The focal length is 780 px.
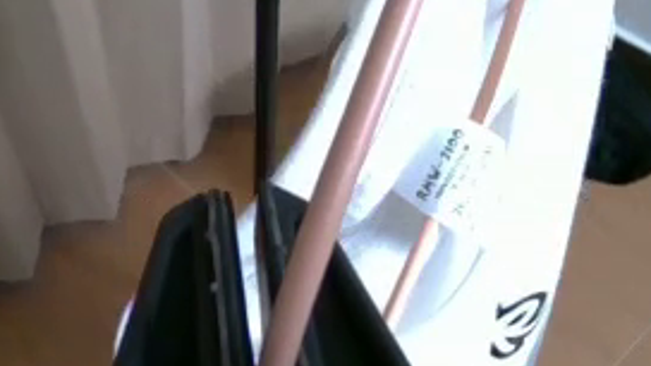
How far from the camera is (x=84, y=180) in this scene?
4.211 ft

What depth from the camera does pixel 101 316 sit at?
4.261 ft

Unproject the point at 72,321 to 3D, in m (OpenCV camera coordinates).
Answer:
(-0.440, 0.240, 1.289)

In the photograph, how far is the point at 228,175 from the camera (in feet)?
4.92

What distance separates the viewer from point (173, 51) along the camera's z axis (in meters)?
1.24

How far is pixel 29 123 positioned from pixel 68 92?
88 mm

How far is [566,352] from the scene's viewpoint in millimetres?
1352

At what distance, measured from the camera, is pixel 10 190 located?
1177 millimetres

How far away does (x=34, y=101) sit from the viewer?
110.3cm

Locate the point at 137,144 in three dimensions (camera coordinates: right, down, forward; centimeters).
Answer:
(-35.0, -7.3, 141.1)

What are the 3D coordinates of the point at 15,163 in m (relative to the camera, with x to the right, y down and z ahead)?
(-0.493, -0.034, 1.178)

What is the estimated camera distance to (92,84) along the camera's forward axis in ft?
3.82

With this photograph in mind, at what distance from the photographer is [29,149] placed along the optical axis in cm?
119.1

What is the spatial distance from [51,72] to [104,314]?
44.9 cm
